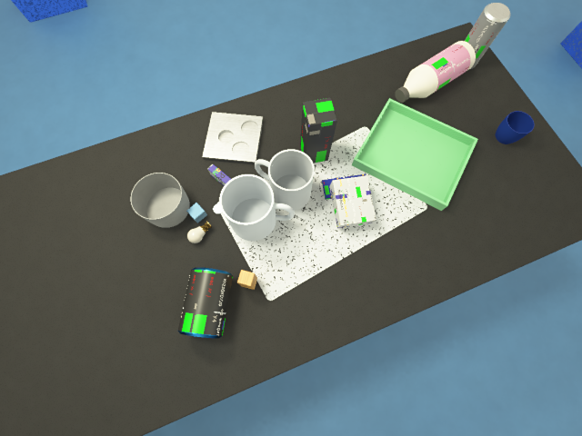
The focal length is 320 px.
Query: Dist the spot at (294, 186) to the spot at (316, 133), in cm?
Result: 13.0
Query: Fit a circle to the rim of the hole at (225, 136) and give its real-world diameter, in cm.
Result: 3.4
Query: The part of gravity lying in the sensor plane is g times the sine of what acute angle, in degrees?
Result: 19
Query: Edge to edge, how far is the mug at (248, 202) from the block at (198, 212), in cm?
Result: 4.7
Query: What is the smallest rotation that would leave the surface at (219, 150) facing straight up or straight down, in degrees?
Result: 0
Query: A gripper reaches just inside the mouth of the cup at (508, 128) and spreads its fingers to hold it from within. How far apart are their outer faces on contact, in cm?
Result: 5.3
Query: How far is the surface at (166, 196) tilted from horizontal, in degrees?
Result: 0
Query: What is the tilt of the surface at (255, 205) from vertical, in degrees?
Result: 90
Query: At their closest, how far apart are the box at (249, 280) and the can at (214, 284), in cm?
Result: 1.4
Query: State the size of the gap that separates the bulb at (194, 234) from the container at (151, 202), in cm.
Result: 3.2
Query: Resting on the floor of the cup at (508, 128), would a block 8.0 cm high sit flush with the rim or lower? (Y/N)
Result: N
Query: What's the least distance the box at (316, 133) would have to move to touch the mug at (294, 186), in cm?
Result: 2.9
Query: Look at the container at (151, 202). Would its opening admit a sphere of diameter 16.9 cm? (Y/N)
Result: N
